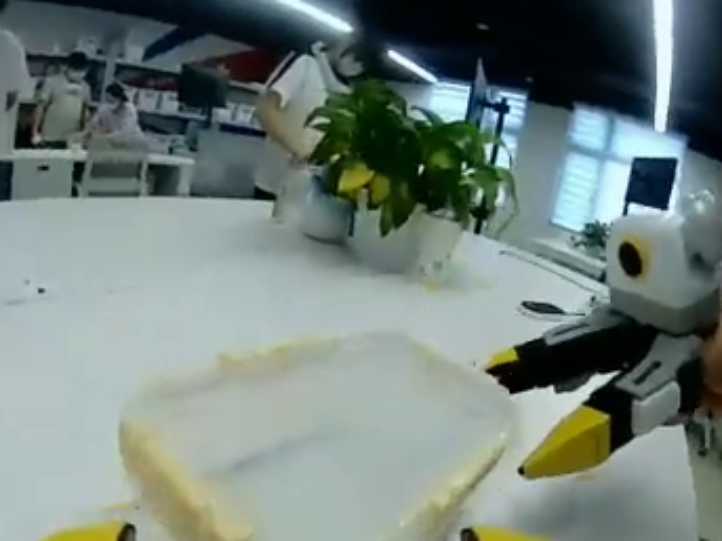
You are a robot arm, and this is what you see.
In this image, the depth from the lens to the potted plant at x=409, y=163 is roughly 28 in.
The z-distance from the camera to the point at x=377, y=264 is 31 in.
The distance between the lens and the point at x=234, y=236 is 30 in.
